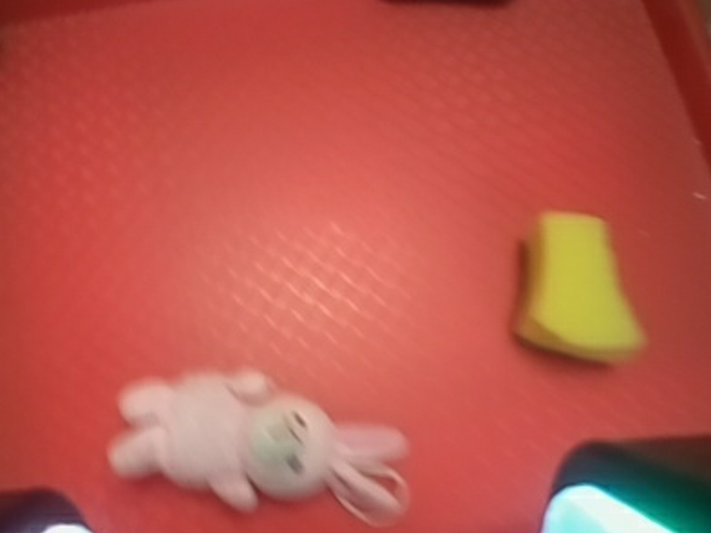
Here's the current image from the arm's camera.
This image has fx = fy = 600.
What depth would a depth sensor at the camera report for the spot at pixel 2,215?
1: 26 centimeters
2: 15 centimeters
1
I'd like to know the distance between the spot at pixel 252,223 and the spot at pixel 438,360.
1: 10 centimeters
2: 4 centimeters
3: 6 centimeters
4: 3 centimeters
1
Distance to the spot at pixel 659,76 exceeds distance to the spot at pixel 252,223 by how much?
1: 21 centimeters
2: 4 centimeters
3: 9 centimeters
2
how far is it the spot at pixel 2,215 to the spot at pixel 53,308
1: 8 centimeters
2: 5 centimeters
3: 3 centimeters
2
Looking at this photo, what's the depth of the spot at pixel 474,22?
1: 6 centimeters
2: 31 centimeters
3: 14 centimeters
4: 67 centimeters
2
